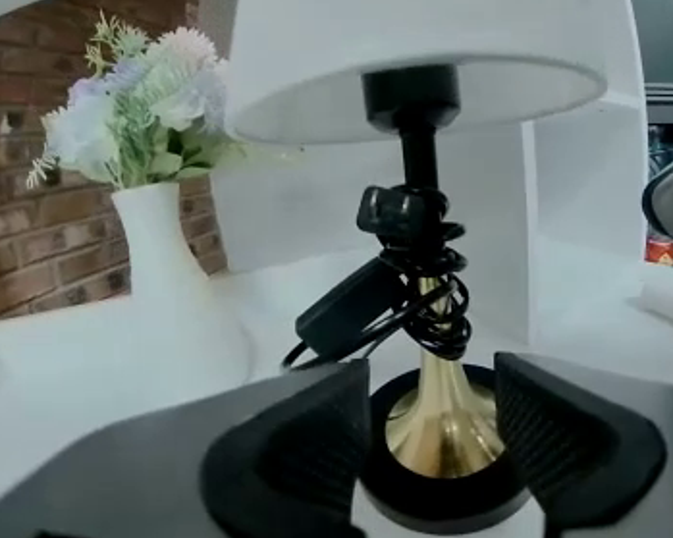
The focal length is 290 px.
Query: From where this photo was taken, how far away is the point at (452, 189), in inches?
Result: roughly 11.7 in
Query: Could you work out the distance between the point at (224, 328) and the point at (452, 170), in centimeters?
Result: roughly 28.2 cm
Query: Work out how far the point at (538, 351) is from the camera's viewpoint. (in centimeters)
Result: roughly 23.2 cm
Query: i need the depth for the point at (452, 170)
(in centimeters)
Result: roughly 28.6 cm
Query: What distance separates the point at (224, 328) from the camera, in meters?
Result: roughly 0.289 m
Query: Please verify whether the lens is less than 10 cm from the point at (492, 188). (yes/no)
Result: no
